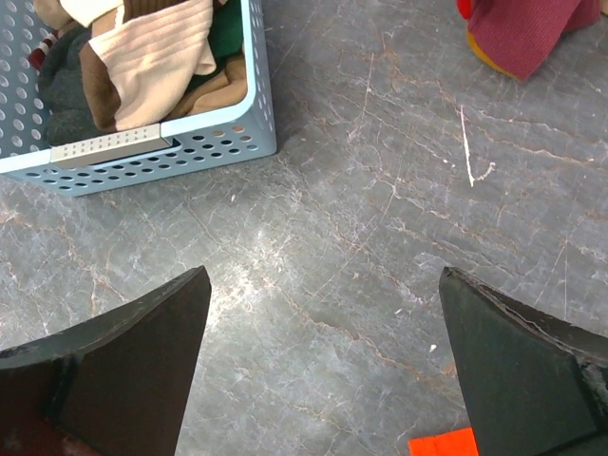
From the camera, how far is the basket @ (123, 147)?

27.2 cm

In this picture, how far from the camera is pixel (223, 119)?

26.0 cm

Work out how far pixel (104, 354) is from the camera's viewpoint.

8.2 cm

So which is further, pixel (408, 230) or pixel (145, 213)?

pixel (145, 213)

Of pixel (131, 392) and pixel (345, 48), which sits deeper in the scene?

pixel (345, 48)

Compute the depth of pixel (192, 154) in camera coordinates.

31.5 cm

